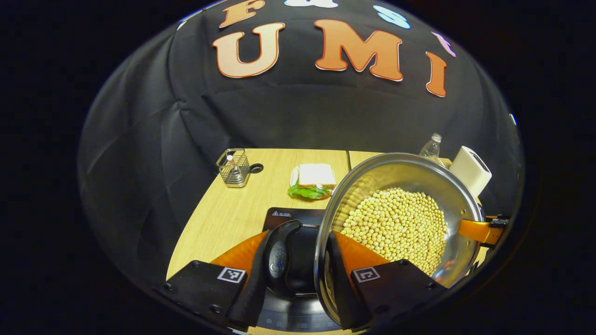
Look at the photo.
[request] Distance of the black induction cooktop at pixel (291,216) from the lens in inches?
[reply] Roughly 12.7 in.
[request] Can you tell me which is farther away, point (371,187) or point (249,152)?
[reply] Farther: point (249,152)
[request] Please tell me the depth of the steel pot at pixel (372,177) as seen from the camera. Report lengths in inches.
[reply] Close to 7.3 in.
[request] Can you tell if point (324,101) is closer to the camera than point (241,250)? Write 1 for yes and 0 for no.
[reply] 0
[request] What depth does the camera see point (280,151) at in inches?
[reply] 25.6 in.
